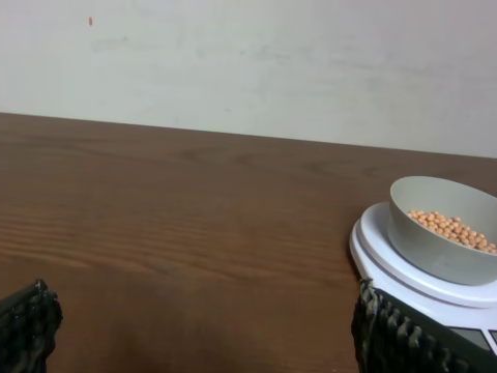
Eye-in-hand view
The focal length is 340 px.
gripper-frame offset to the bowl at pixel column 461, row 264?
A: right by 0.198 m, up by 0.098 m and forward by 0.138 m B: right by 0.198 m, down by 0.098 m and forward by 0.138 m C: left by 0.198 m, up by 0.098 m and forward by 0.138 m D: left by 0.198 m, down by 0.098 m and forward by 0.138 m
B
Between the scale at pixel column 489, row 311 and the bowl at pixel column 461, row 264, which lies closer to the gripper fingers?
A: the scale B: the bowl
B
